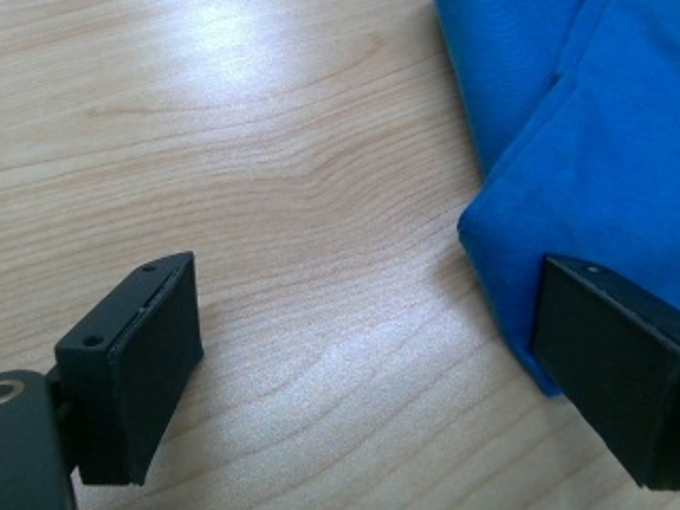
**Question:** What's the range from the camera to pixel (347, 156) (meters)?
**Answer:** About 0.132 meters.

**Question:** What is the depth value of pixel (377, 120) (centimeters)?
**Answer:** About 14.0 centimeters from the camera.

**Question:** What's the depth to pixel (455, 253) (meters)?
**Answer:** It's roughly 0.118 meters from the lens.

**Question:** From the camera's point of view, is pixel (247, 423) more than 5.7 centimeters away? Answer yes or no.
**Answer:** yes

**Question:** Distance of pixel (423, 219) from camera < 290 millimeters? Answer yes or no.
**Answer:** yes

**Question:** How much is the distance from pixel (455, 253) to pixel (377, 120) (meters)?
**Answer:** roughly 0.049 meters

